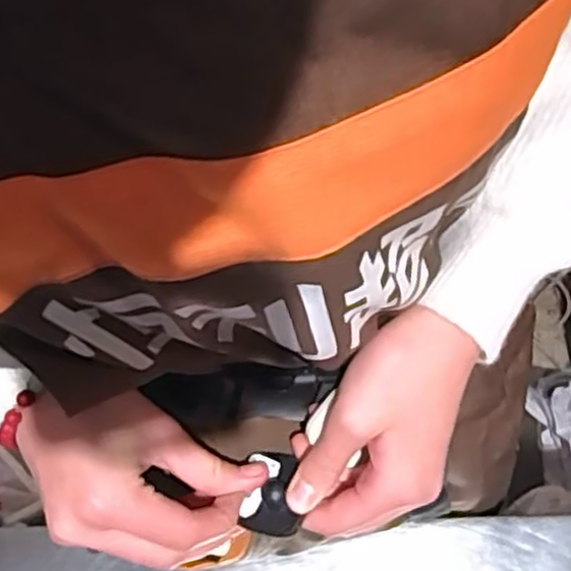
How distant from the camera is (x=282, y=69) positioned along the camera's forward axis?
187 mm

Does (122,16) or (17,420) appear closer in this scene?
(122,16)

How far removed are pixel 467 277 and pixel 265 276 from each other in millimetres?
150

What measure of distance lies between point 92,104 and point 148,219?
0.038 meters

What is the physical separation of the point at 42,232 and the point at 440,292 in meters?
0.198

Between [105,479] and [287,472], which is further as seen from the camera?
[287,472]

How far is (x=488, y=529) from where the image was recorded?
556 millimetres

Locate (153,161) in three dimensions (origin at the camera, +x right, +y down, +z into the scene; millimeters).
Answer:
(-36, -33, 204)

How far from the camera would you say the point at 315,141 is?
20.1 centimetres

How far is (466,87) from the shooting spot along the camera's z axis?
21.0 cm

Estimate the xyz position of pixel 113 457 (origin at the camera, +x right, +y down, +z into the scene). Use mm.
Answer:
(-77, 77, 332)

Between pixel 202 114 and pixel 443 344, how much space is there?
19.2 cm

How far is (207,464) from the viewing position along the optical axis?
0.371m

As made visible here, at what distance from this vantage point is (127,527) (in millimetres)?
324

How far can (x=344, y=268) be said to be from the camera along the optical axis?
244 mm

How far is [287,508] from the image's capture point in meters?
0.362

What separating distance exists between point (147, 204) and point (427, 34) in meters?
0.088

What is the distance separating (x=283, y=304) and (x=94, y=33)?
108 millimetres

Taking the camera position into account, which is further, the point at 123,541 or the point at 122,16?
the point at 123,541

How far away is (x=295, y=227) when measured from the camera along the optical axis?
0.216 meters

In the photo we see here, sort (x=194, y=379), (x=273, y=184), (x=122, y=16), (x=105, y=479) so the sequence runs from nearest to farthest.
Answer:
(x=122, y=16)
(x=273, y=184)
(x=105, y=479)
(x=194, y=379)

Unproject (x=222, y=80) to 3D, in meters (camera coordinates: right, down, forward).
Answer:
(-0.015, -0.050, 0.187)

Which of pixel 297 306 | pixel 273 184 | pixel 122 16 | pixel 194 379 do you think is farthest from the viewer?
pixel 194 379
